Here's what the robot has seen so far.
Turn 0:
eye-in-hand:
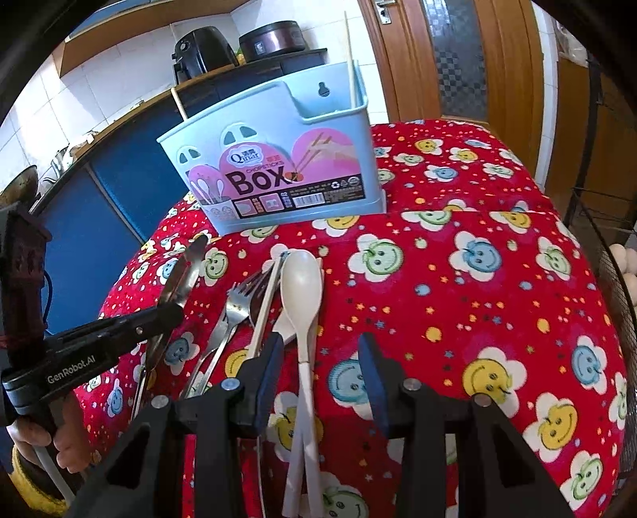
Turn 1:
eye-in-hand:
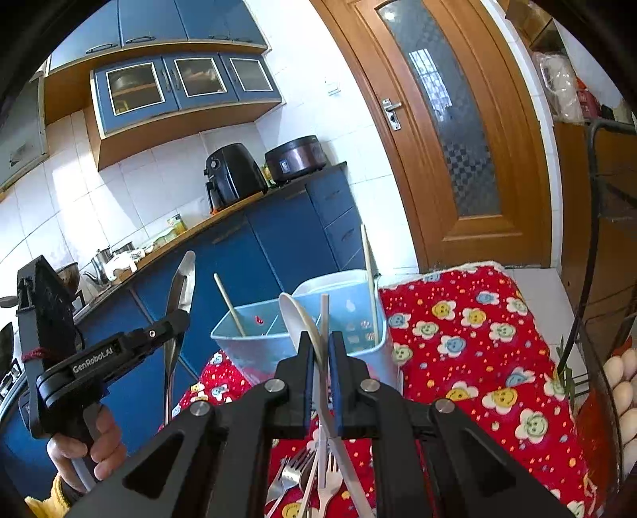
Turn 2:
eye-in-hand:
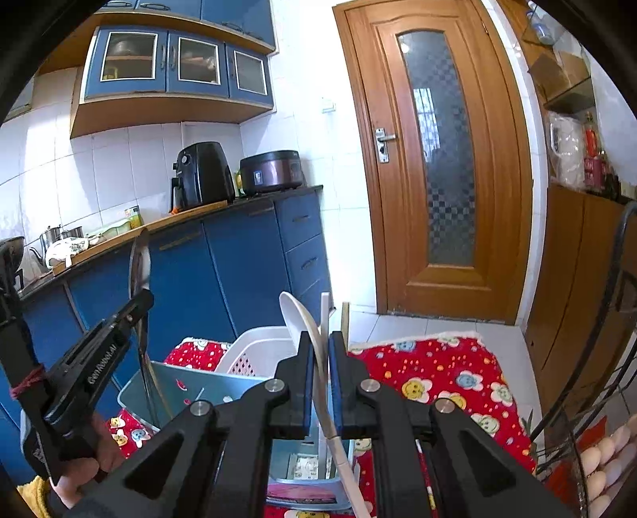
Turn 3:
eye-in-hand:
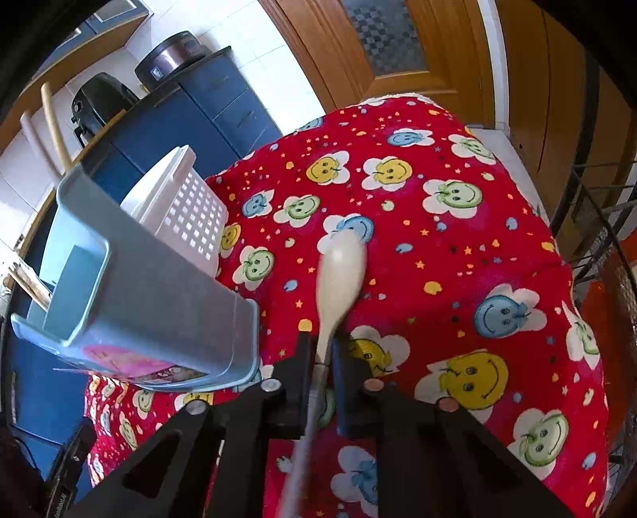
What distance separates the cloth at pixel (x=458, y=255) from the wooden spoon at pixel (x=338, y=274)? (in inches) 2.6
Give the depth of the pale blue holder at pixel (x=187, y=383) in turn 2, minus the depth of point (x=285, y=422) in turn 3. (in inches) 4.8
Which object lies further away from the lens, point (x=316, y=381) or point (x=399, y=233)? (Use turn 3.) point (x=399, y=233)
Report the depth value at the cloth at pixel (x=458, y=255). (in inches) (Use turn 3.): 4.5
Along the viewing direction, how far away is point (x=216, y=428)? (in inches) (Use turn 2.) 2.3
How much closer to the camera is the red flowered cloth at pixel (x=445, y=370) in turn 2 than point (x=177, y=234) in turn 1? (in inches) 28.5
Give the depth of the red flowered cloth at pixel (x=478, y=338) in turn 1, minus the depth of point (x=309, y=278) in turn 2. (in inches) -40.6
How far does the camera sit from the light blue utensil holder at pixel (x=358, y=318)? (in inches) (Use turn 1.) 10.2
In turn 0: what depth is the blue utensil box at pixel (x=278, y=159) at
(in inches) 6.7
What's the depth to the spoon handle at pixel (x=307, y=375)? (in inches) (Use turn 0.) 4.7
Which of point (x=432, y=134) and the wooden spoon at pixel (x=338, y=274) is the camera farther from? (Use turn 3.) point (x=432, y=134)
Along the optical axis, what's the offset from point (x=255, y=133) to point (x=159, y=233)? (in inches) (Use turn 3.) -34.3
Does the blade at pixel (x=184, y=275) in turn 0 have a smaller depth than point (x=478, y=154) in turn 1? Yep
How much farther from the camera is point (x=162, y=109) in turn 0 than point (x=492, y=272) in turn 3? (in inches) 13.7
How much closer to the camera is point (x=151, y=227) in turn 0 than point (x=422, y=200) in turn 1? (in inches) 25.8
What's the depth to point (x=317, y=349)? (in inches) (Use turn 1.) 4.2
